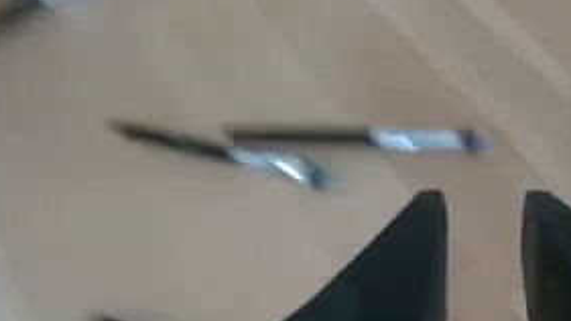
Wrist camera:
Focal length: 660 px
The range from the camera to the point at (189, 13) is 16 inches.
Seen from the camera, the point at (511, 236) lies at a depth of 11 inches.
For the point at (326, 135) versus the point at (318, 317), closer to the camera is the point at (318, 317).
Relative to the camera, the point at (149, 39) is deeper than the point at (405, 137) by 4 inches.
Seen from the camera, the point at (19, 129) lies at a depth of 17 inches.
From the point at (326, 135) to the point at (511, 236) it is 4 inches.
